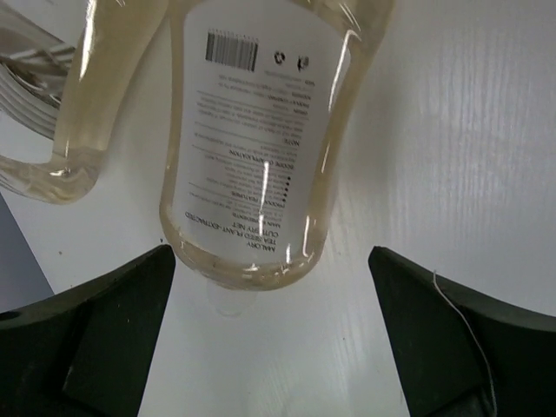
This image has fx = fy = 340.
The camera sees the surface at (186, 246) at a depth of 17 centimeters.
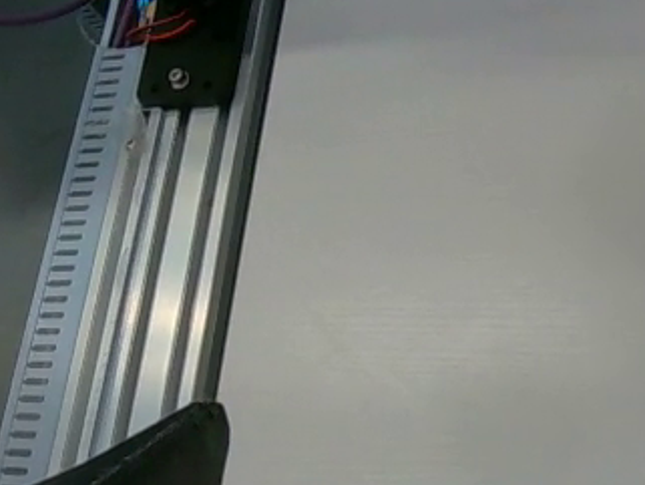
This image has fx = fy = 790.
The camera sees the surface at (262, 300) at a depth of 48 centimeters.
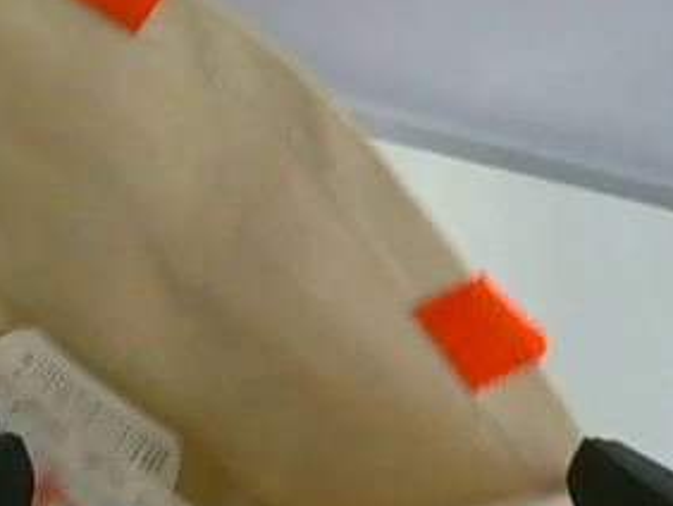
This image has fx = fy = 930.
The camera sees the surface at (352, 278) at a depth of 36 centimeters.
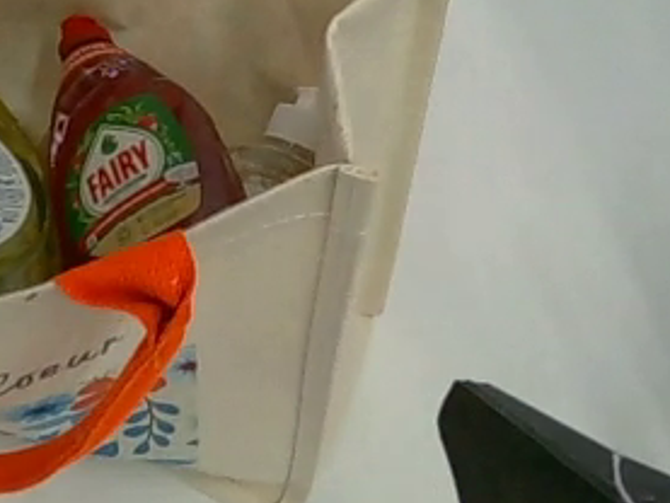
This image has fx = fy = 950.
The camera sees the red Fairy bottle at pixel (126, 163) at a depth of 43 centimeters.
